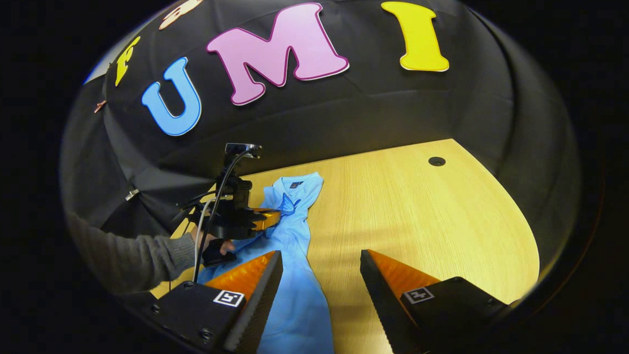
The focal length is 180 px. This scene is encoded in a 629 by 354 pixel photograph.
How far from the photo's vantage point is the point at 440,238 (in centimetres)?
23.1

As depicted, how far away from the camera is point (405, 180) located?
0.398 metres

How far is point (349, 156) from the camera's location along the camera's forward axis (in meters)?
0.606

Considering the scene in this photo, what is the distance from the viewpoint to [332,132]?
54.4 centimetres

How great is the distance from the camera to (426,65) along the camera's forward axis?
1.087ft

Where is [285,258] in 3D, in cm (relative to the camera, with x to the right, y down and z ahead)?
(-5.8, 18.4, 31.1)

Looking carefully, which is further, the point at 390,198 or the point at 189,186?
the point at 189,186

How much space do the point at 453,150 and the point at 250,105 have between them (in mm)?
655

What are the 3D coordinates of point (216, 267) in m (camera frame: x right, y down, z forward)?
(-0.240, 0.249, 0.321)

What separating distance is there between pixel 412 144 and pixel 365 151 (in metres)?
0.175

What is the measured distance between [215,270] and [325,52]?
68.1cm

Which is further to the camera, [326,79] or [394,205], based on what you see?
[326,79]

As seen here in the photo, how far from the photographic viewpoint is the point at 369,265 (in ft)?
0.376

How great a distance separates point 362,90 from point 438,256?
48.6 centimetres

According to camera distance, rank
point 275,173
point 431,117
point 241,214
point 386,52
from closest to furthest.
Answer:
point 241,214, point 386,52, point 431,117, point 275,173

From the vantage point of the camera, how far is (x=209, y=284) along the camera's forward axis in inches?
3.00

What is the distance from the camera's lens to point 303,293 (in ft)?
0.767

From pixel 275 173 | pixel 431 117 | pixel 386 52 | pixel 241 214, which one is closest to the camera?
pixel 241 214

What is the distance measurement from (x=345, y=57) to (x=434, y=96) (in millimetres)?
309

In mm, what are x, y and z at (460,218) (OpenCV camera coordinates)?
(282, 91, 242)

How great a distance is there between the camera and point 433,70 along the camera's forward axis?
337mm

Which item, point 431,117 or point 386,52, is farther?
point 431,117

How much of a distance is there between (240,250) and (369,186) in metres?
0.371
